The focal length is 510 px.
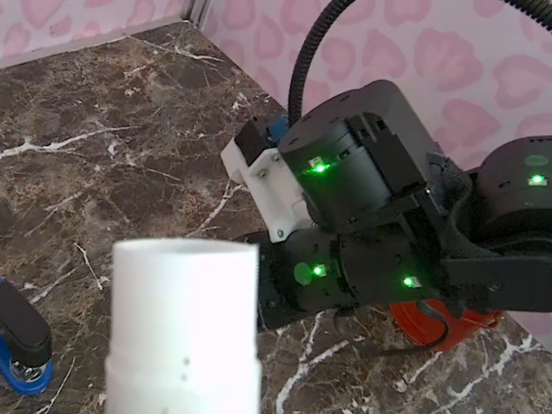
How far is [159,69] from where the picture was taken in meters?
0.709

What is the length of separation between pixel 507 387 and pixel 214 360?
629 millimetres

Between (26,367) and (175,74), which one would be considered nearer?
(26,367)

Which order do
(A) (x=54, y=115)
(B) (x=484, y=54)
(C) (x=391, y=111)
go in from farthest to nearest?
(B) (x=484, y=54) → (A) (x=54, y=115) → (C) (x=391, y=111)

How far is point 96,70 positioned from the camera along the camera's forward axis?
0.649m

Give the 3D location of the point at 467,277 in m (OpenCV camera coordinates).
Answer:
(0.093, 0.034, 0.283)

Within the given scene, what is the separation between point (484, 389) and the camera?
0.603 metres

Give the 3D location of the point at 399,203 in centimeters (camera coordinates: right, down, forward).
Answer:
(6.1, -0.1, 28.7)

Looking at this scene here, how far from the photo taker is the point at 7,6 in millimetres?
572

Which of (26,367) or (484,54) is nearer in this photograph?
(26,367)

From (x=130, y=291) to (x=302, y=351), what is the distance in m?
0.469

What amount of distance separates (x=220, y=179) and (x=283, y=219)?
0.876 feet

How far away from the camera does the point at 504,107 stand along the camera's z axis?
2.268ft

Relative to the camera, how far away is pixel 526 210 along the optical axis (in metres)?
0.268

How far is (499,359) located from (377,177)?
0.446 m

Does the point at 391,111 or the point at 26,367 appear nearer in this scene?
the point at 391,111

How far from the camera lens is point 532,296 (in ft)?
0.920

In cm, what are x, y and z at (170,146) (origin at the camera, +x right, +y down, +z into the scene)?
(-13.6, -7.0, 62.2)

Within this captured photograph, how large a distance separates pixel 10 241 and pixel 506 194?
401 millimetres

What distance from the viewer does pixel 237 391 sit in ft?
0.246

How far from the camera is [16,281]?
0.423m

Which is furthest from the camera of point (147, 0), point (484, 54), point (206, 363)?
point (147, 0)
